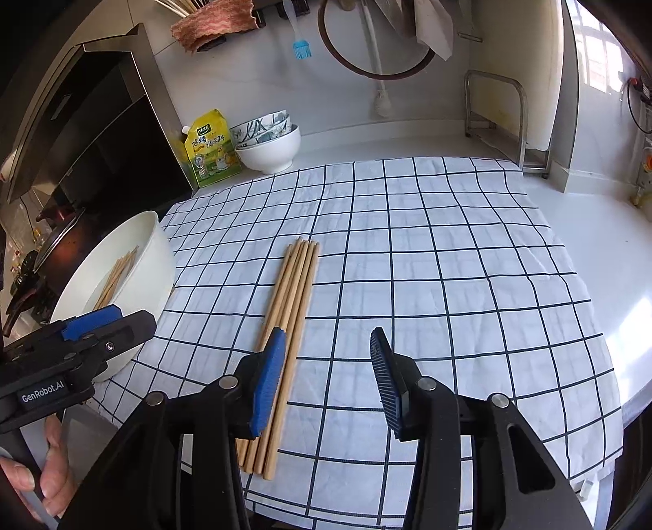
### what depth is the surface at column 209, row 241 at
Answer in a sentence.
Seen from the camera, the surface at column 209, row 241 lies at a depth of 355 millimeters.

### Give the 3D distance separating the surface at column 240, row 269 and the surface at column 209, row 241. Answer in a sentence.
Taking depth into account, the surface at column 240, row 269 and the surface at column 209, row 241 are 111 millimeters apart.

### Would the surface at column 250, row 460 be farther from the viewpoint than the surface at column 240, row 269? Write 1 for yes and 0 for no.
0

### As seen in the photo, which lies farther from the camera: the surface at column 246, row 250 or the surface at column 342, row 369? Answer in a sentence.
When the surface at column 246, row 250 and the surface at column 342, row 369 are compared by camera distance, the farther is the surface at column 246, row 250.

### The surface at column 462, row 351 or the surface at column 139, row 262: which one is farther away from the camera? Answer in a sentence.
Between the surface at column 462, row 351 and the surface at column 139, row 262, the one lying at greater depth is the surface at column 139, row 262.

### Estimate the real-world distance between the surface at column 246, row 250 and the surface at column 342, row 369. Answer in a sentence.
The distance from the surface at column 246, row 250 to the surface at column 342, row 369 is 205 millimeters.

